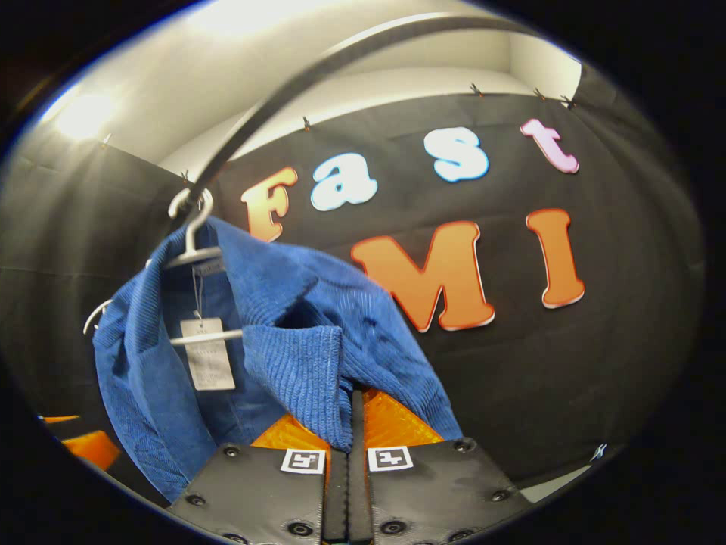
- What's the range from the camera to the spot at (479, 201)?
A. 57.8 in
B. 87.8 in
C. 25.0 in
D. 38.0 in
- C
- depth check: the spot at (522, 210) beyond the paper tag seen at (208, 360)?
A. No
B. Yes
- B
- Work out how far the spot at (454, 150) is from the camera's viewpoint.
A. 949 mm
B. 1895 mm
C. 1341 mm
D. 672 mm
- D
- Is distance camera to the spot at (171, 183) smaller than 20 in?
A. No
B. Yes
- A
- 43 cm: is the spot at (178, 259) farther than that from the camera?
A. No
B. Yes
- A
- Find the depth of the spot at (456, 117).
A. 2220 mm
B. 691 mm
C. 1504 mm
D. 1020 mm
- B
